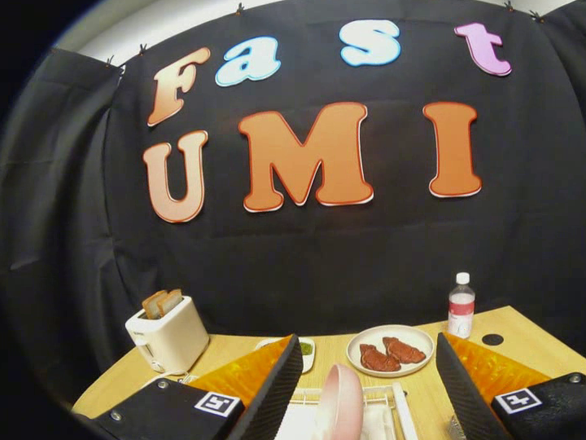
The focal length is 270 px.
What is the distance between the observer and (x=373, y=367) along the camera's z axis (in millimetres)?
446

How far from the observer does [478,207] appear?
578mm

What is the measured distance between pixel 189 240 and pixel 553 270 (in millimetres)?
1135

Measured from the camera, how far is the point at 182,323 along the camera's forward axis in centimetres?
56.5

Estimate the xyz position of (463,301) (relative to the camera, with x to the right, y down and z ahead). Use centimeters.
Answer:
(34.7, 20.0, 44.9)

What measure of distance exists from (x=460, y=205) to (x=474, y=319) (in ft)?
1.18

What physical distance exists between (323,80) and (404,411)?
81.7cm

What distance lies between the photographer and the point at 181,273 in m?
0.82

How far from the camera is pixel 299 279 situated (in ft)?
2.33

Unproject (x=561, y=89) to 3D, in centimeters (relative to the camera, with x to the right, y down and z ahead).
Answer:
(77.5, -50.8, 39.4)

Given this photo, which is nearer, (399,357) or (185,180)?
(399,357)

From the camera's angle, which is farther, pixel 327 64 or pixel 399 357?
pixel 327 64

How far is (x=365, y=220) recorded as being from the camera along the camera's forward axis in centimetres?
65.2

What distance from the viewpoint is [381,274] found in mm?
655

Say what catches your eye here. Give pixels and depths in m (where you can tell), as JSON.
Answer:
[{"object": "water bottle", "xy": [461, 306]}, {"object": "pink plate", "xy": [336, 431]}, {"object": "white dish rack", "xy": [408, 431]}, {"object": "wooden table", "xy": [540, 336], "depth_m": 0.344}, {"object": "white toaster", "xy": [166, 331], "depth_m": 0.496}]

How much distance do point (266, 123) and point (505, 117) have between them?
2.216 feet

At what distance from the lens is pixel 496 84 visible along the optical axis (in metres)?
0.51
